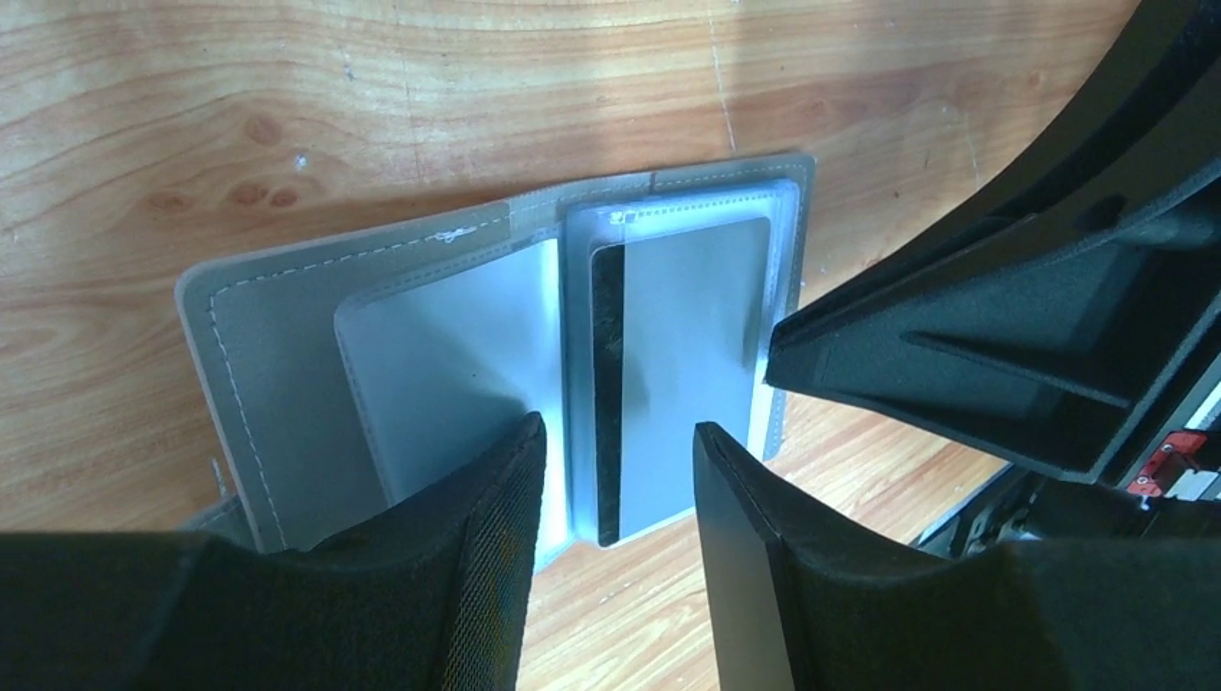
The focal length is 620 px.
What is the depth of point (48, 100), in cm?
8.6
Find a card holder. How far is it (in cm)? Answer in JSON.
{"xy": [379, 337], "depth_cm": 12.0}
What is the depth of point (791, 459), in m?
0.251
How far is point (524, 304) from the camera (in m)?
0.137
